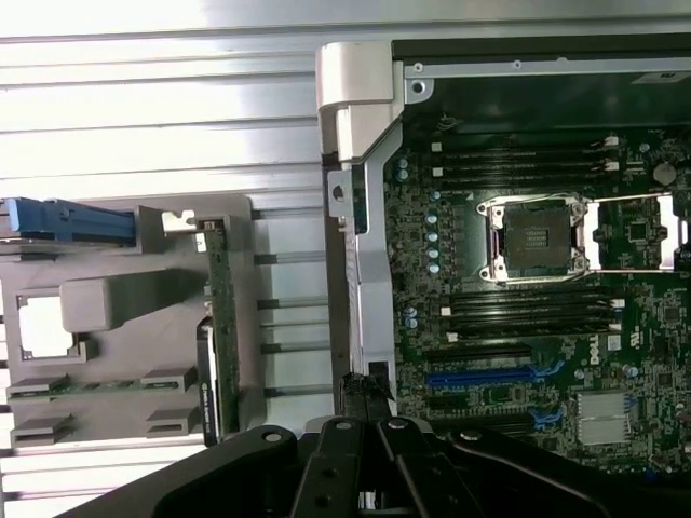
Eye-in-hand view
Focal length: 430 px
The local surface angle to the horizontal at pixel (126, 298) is 82°.
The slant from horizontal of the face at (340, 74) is 14°.
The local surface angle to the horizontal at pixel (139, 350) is 3°.
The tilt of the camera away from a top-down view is 2°.
